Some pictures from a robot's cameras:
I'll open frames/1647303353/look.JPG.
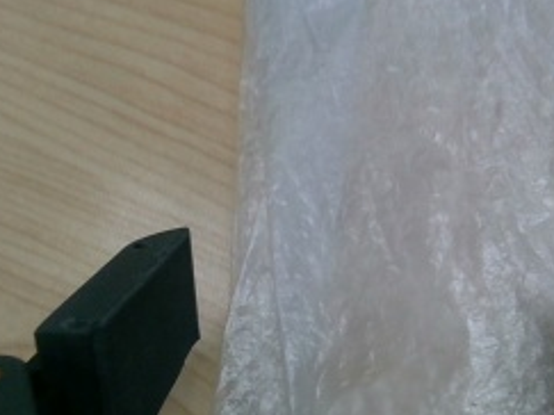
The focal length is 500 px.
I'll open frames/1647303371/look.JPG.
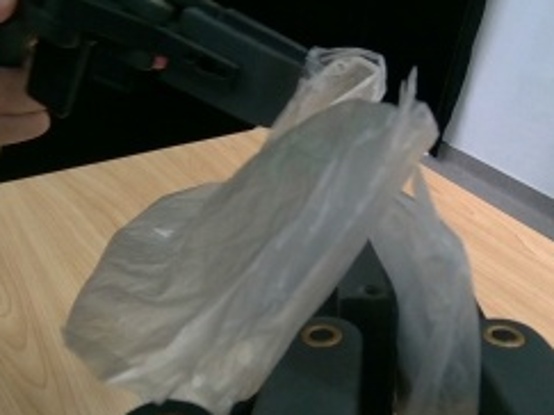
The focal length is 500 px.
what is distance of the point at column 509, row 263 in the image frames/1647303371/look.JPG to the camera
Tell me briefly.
Approximately 48.9 centimeters.

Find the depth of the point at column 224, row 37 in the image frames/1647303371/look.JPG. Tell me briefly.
Depth: 17.0 centimeters.

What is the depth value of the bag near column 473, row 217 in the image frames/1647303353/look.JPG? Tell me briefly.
About 11.6 centimeters from the camera.

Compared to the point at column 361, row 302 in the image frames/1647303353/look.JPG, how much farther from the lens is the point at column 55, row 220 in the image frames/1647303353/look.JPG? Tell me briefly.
My estimate is 2.3 centimeters.

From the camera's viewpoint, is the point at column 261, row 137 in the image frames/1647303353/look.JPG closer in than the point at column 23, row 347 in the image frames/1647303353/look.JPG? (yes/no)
No

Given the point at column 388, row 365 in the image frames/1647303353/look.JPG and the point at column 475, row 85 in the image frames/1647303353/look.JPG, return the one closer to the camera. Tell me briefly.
The point at column 388, row 365 in the image frames/1647303353/look.JPG is in front.

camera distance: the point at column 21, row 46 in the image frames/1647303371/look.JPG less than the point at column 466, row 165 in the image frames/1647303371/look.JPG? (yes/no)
Yes

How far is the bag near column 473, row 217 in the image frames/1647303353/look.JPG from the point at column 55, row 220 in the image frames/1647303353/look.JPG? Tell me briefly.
Somewhere around 10.4 centimeters.

